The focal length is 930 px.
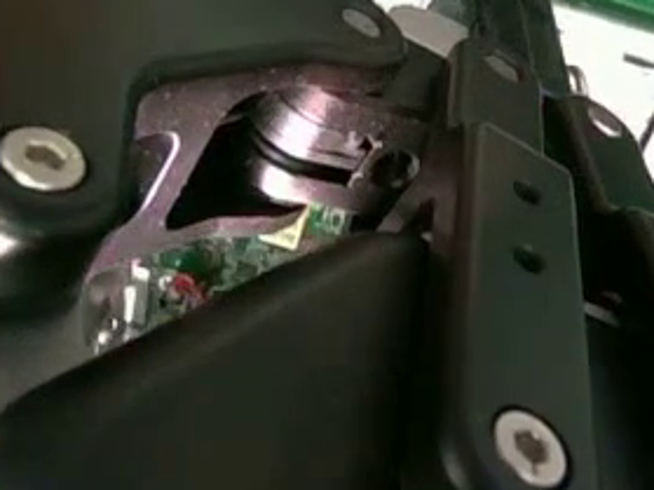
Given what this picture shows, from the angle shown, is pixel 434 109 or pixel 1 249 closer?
pixel 1 249

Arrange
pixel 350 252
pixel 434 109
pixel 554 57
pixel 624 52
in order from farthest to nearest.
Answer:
pixel 624 52, pixel 554 57, pixel 434 109, pixel 350 252

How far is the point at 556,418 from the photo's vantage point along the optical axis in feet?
0.241

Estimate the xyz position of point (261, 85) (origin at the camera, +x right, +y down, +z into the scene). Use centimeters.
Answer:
(-0.7, -1.8, 10.6)

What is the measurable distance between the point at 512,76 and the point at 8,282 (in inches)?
3.10

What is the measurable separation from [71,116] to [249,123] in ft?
0.128

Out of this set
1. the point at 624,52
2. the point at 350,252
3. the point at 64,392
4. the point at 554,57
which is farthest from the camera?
the point at 624,52

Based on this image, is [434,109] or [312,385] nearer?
[312,385]

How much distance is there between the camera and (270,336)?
0.253ft

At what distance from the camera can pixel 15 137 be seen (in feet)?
0.253

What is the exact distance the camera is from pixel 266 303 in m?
0.080

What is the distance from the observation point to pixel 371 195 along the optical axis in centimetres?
12.3

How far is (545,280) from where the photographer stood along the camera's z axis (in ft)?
0.288

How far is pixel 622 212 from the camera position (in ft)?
0.367

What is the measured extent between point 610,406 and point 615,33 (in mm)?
114

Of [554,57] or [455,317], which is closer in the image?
[455,317]

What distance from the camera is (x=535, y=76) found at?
5.43 inches

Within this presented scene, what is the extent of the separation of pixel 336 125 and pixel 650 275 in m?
0.043

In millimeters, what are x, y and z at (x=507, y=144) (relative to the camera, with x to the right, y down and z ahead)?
(21, -12, 105)

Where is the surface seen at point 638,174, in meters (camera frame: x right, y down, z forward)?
(0.044, -0.010, 0.127)

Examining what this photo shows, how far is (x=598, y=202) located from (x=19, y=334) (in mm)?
71

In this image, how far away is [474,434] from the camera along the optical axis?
0.068m

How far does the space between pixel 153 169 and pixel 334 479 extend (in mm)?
47
